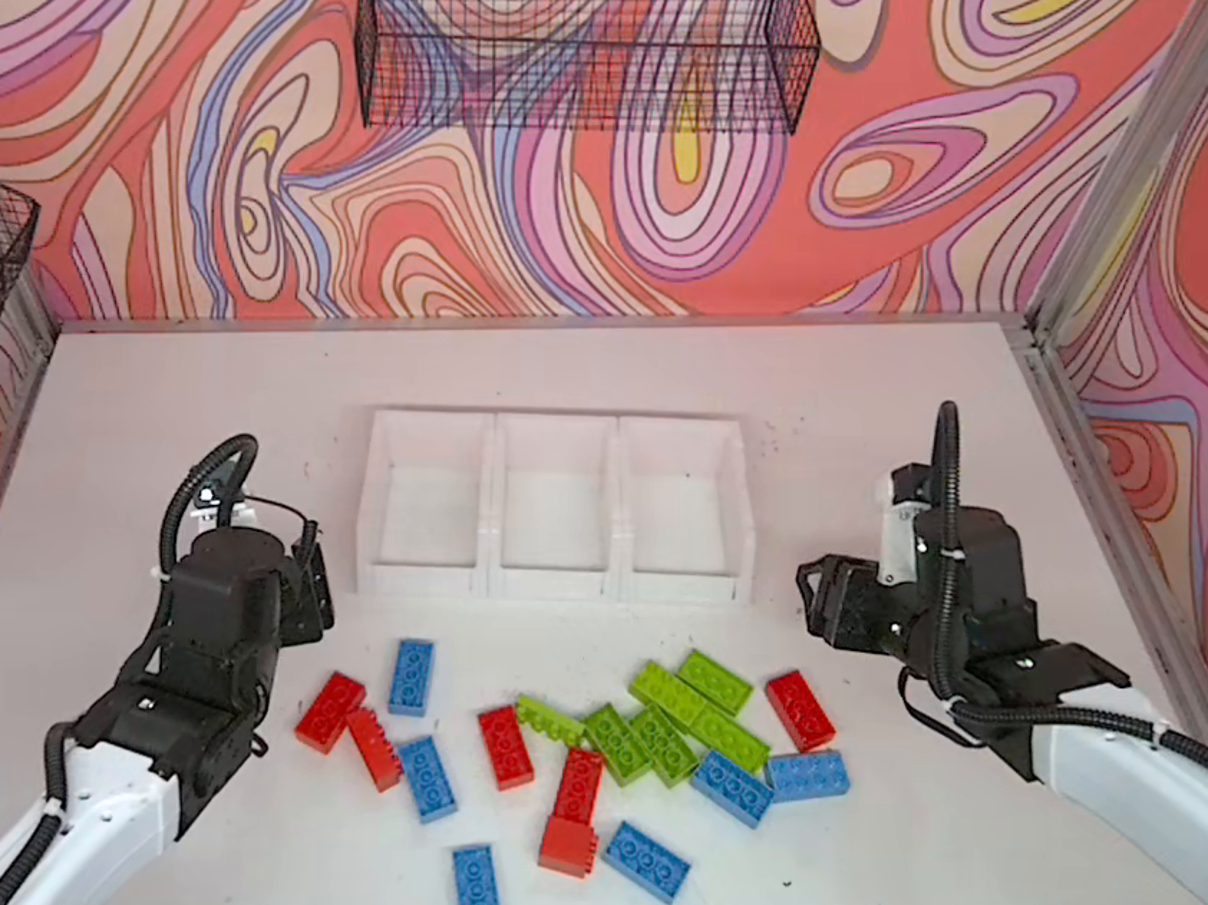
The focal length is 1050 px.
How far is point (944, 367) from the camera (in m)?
1.27
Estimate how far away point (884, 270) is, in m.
1.25
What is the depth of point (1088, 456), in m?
1.18
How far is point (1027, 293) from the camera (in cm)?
127.4
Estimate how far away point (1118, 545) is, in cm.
107.4
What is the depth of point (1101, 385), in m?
1.20
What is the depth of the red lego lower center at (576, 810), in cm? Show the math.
Edge pixels: (564, 872), (589, 747)
True size ≈ 10.2 cm
Size in pixels = √((589 - 564)² + (872 - 747)²) = 127 px
Depth = focal length × true size / size in pixels = 1050 × 10.2 / 127 = 84.3 cm
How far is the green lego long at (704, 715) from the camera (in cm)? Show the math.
Edge pixels: (641, 668), (768, 762)
True size ≈ 13.1 cm
Size in pixels = √((768 - 641)² + (762 - 668)²) = 158 px
Depth = focal length × true size / size in pixels = 1050 × 13.1 / 158 = 87.1 cm
